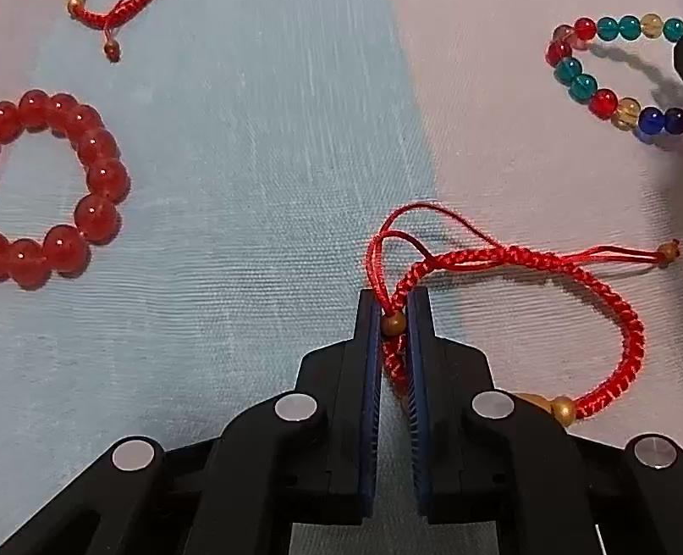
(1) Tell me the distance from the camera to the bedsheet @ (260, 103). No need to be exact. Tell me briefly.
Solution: Approximately 0.17 m.
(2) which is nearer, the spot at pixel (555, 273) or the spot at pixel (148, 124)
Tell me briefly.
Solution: Closer: the spot at pixel (555, 273)
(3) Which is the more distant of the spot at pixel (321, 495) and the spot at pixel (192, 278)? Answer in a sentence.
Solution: That would be the spot at pixel (192, 278).
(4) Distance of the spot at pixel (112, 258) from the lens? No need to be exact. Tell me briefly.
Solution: 0.14 m, roughly.
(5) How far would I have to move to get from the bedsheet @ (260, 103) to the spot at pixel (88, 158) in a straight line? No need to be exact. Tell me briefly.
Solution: Close to 0.06 m.
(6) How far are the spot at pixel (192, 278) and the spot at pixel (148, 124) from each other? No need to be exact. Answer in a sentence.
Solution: They're about 0.06 m apart.
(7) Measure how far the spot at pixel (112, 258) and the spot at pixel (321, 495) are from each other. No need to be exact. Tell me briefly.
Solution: Roughly 0.11 m.
